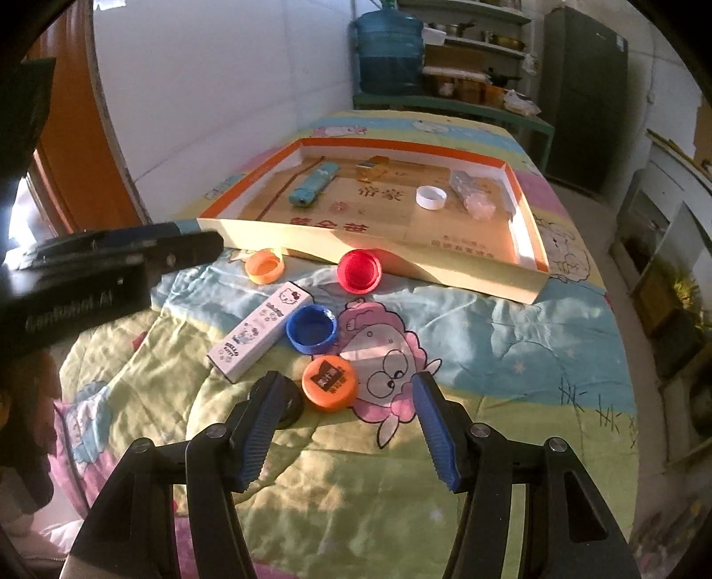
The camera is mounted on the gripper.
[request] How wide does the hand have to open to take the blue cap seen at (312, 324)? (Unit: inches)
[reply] 1.2in
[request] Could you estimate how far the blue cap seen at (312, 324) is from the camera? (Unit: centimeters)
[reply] 17.3cm
